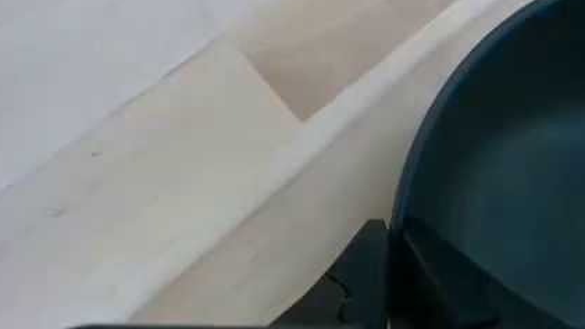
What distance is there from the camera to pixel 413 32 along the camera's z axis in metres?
0.19

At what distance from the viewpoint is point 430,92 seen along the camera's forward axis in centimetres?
18.4

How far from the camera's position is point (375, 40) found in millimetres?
187

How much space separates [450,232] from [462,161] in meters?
0.02

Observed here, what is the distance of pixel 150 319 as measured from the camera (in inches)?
6.66

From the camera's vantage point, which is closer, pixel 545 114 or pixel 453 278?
pixel 453 278

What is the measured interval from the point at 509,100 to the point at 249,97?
0.322 ft

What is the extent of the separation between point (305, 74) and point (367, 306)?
133mm

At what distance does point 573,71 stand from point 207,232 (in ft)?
0.45

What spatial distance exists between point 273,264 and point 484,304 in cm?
11.7

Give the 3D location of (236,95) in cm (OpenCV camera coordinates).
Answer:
(-2.1, -2.7, 18.2)

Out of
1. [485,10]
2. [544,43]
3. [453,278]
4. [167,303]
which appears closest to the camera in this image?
[453,278]

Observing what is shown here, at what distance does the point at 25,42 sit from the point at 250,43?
8.3 cm

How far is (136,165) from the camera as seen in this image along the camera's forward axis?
177 millimetres

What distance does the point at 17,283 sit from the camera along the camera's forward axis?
0.17 m

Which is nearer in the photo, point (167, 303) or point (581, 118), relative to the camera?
point (581, 118)

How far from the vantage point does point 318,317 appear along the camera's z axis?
2.42 inches

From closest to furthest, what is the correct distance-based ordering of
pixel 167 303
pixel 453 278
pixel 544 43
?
pixel 453 278, pixel 544 43, pixel 167 303

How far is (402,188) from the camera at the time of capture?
0.339 ft

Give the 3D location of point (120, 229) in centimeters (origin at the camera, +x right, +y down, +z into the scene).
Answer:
(-6.2, 2.4, 17.3)

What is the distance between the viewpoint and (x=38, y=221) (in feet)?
0.57

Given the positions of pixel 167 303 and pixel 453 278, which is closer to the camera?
pixel 453 278

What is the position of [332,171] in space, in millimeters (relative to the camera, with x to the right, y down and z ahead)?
(17, 3, 178)
